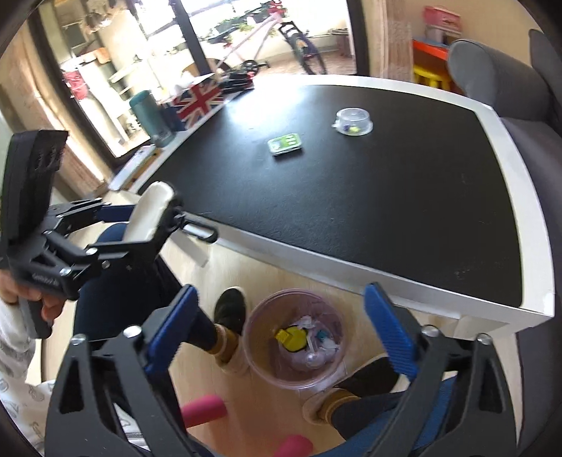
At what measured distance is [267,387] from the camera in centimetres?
50.0

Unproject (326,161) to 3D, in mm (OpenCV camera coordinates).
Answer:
(63, -92, 288)

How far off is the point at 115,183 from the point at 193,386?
2.077ft

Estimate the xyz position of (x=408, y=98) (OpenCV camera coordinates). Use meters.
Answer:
(0.279, -0.283, 0.358)

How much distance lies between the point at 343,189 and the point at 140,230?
8.65 inches

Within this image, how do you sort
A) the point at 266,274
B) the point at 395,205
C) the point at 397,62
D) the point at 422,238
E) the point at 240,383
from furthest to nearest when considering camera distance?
1. the point at 397,62
2. the point at 266,274
3. the point at 240,383
4. the point at 395,205
5. the point at 422,238

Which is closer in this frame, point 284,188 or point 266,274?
point 284,188

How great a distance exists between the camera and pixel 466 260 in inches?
6.43

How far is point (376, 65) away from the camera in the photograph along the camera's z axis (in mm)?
1050

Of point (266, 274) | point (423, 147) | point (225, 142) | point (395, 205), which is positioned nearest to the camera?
point (395, 205)

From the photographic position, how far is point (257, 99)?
19.21 inches

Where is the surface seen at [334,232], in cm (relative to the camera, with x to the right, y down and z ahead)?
(5.5, 0.4, 22.2)

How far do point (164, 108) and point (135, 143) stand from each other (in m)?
2.114

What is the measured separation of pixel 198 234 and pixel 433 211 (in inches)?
9.35

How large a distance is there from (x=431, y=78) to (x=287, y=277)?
1381 millimetres

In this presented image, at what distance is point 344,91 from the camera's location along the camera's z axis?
416mm

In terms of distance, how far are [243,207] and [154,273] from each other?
7.08 inches

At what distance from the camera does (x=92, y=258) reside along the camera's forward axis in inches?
3.92

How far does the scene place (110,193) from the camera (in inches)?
55.80

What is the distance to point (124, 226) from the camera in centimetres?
28.9

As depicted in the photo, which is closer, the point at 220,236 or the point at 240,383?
the point at 220,236

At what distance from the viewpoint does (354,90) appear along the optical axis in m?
0.414

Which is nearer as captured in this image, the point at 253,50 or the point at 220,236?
the point at 220,236
